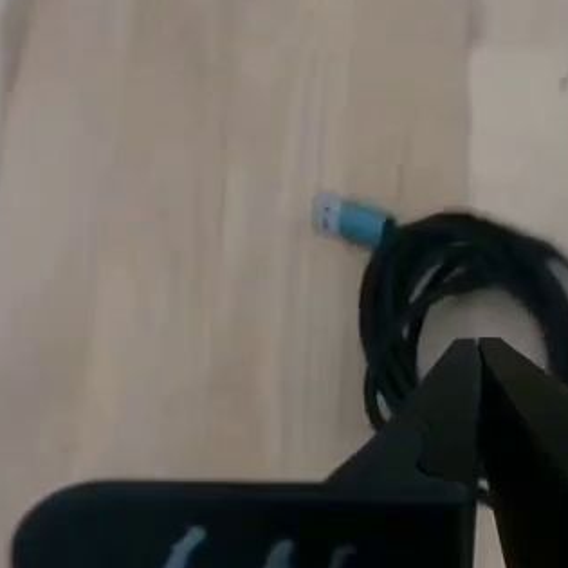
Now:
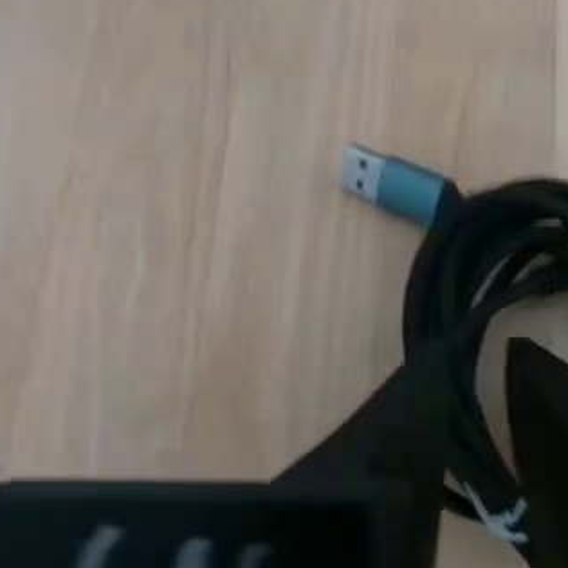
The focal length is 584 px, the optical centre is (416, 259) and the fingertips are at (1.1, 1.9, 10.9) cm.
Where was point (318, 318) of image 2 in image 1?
[298, 323]
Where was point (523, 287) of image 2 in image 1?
[443, 290]
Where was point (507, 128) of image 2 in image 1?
[434, 172]
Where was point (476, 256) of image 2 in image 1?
[409, 269]
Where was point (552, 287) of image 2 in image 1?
[464, 288]
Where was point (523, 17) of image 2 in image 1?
[444, 86]
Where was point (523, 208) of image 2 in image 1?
[438, 231]
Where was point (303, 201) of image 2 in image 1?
[283, 236]
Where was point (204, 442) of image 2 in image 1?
[220, 426]
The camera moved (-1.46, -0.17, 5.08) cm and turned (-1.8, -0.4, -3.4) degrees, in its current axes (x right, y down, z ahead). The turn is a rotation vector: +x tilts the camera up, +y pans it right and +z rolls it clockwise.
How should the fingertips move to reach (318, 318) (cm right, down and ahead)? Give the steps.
Match in image 1: (298, 323)
Lens distortion: small
Corrected for the turn = (298, 323) rotated by (1.8, 0.4, 3.4) degrees = (300, 297)
Parallax in y = 297 − 318 = -21 px
Pixels from centre = 297 − 259 = 38 px
Depth = (focal length × move down − pixels from centre × move ahead) ÷ parallax = (584 × (-0.17) − 38 × 5.08) ÷ (-21) = (-99.28 − 193.04) ÷ (-21) = -292.32 ÷ (-21) = 13.9 cm
Right of the camera = (x − centre x) × depth ÷ focal length = (318 − 416) × 13.9 ÷ 584 = -2.3 cm
Down from the camera = (y − centre y) × depth ÷ focal length = (318 − 259) × 13.9 ÷ 584 = 1.4 cm
Offset = (right, down, depth) − fingertips = (-2.3, 1.4, 13.9) − (1.1, 1.9, 10.9) = (-3.4, -0.5, 3.0) cm
Would the fingertips close on that exact spot? no
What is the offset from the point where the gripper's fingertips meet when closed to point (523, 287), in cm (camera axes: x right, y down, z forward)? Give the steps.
Match in image 1: (443, 290)
Lens distortion: small
Corrected for the turn = (443, 290) rotated by (1.8, 0.4, 3.4) degrees = (446, 273)
Parallax in x = 446 − 523 = -77 px
Pixels from centre = 446 − 416 = 30 px
Depth = (focal length × move right − pixels from centre × move ahead) ÷ parallax = (584 × (-1.46) − 30 × 5.08) ÷ (-77) = (-852.64 − 152.4) ÷ (-77) = -1005.04 ÷ (-77) = 13.1 cm
Right of the camera = (x − centre x) × depth ÷ focal length = (523 − 416) × 13.1 ÷ 584 = 2.4 cm
Down from the camera = (y − centre y) × depth ÷ focal length = (287 − 259) × 13.1 ÷ 584 = 0.6 cm
Offset = (right, down, depth) − fingertips = (2.4, 0.6, 13.1) − (1.1, 1.9, 10.9) = (1.3, -1.3, 2.2) cm
Would the fingertips close on that exact spot? no
